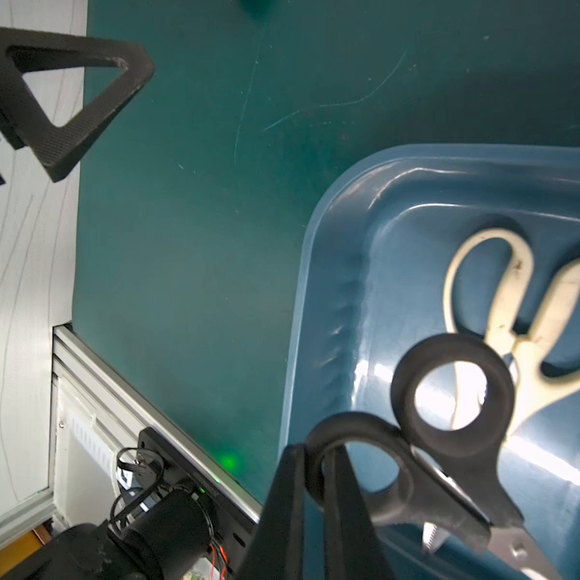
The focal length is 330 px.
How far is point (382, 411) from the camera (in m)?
0.214
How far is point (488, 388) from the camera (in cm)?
8.9
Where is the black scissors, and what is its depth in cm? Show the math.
Location: (469, 484)
Endpoints: (430, 522), (490, 348)
Size in the image = √((490 - 430)² + (522 - 348)²) = 184 px
Actual size ≈ 5.0 cm
Depth = focal length · actual size / size in the image = 330 · 5.0 / 184 = 9.0 cm
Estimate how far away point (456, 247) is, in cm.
18.0
